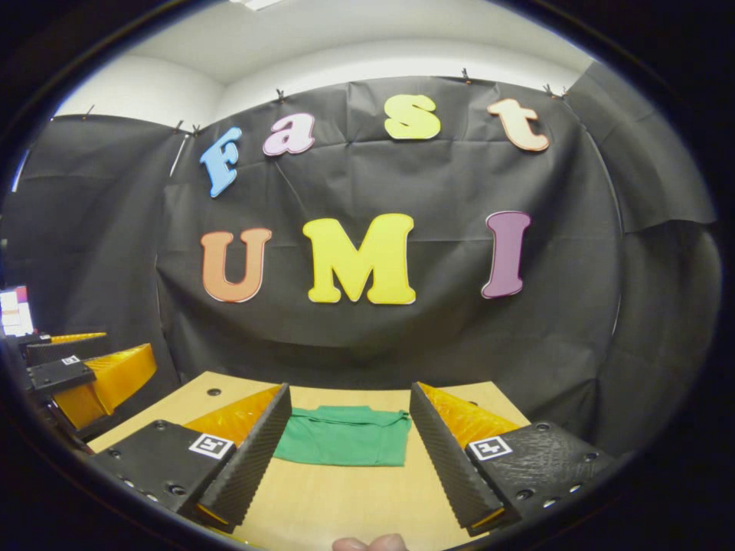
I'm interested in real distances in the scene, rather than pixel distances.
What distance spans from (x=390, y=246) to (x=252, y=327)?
57.3 cm

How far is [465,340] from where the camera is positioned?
0.746 meters

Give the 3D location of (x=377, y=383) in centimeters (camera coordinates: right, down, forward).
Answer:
(4.2, 43.0, 79.0)

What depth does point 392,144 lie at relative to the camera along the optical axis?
28.31 inches

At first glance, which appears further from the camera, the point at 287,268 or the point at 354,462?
the point at 287,268

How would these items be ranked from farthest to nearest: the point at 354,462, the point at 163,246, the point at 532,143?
the point at 163,246 > the point at 532,143 > the point at 354,462

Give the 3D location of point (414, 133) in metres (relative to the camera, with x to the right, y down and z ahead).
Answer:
(0.173, -0.561, 0.709)

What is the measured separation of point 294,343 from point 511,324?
2.452ft

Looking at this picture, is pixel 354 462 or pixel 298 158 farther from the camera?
pixel 298 158

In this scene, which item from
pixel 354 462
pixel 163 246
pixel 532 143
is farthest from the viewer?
pixel 163 246

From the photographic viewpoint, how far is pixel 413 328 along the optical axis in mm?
752

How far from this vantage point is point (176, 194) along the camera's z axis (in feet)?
2.608

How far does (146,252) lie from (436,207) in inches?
44.54

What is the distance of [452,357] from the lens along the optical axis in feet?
2.486

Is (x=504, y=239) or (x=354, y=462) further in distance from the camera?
(x=504, y=239)

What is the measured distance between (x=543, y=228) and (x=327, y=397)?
37.51 inches

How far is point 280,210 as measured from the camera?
78.2 centimetres

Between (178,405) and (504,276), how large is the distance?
3.703ft

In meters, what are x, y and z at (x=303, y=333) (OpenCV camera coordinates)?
(-0.214, 0.221, 0.785)

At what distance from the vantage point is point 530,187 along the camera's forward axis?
2.122ft

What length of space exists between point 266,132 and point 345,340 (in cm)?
97.7

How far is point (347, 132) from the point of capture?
73.1cm

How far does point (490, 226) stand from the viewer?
2.232ft
